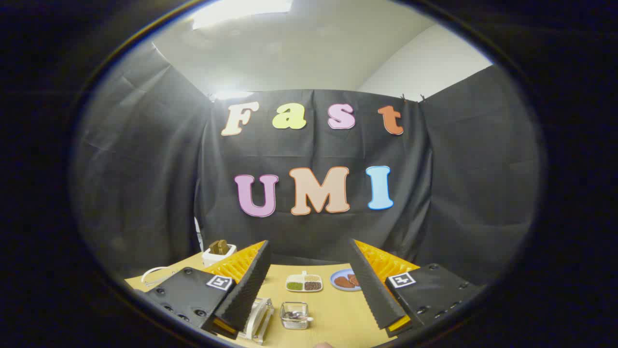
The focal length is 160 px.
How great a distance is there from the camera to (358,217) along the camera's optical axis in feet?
2.90

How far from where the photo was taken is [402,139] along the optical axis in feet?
3.31

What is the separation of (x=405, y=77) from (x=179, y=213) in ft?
8.87

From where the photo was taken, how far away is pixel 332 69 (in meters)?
2.11

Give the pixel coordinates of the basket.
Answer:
[294, 315]

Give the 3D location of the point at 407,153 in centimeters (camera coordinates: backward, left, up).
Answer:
(-98.0, -70.2, 22.2)

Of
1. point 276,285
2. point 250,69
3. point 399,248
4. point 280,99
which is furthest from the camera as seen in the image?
point 250,69

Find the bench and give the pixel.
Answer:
(338, 314)

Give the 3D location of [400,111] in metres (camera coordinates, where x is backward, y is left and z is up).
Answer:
(-1.069, -0.768, 0.674)

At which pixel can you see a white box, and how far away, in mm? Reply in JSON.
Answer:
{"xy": [218, 253], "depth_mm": 520}

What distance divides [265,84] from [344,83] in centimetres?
150.9

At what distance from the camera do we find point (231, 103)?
1.04 meters

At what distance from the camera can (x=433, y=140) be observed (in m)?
0.94

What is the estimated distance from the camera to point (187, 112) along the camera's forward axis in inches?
29.50

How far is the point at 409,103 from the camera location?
107.0cm

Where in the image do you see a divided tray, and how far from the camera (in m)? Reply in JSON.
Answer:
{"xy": [304, 282], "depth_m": 0.571}

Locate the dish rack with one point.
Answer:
(258, 323)

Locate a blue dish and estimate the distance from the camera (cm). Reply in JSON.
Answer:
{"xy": [344, 281], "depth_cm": 55.8}

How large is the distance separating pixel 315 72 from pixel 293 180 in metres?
2.51

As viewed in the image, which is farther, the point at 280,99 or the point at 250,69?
the point at 250,69

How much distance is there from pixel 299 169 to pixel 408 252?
97.0cm

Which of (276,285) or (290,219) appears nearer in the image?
(276,285)

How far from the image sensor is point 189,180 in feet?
2.77
